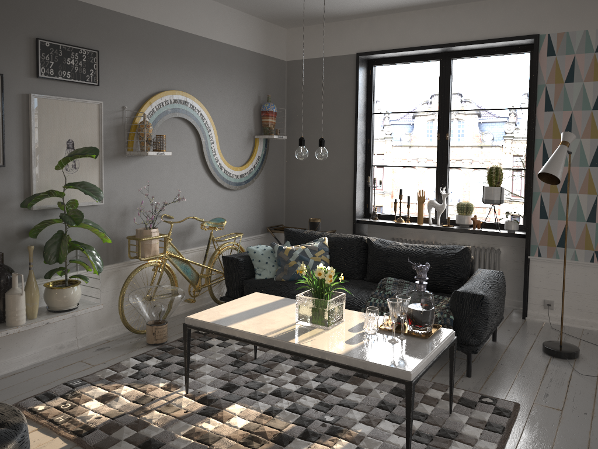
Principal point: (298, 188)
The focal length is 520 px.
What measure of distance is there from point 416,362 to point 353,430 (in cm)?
61

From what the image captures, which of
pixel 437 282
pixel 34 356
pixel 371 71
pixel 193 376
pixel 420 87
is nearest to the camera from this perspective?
pixel 193 376

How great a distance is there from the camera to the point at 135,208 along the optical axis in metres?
4.38

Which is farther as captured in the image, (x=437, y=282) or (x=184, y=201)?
(x=184, y=201)

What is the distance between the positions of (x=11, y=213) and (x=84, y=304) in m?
0.83

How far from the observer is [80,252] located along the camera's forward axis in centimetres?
395

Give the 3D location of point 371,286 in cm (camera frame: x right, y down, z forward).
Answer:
(60, 82, 433)

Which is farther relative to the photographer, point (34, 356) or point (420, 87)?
point (420, 87)

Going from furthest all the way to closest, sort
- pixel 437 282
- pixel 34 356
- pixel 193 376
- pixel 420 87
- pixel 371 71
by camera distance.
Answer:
pixel 420 87 → pixel 371 71 → pixel 437 282 → pixel 34 356 → pixel 193 376

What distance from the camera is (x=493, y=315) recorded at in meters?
3.66

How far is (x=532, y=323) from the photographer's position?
4.73 metres

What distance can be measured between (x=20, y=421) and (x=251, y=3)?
4.14 m

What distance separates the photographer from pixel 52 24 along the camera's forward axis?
3680 mm

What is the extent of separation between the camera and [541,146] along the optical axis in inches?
186

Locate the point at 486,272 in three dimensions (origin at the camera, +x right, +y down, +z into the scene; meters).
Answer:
(1.49, 0.66, 4.10)

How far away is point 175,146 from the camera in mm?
4730

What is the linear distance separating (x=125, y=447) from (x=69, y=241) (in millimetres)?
1708

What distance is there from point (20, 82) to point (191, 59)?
1675 millimetres

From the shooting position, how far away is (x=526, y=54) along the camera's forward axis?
33111mm

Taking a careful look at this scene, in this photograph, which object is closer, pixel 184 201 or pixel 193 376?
pixel 193 376

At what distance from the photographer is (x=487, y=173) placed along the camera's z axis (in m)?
5.02

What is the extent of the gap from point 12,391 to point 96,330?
896 mm

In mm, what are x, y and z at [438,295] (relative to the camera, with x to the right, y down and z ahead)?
(1056, 806, 3918)
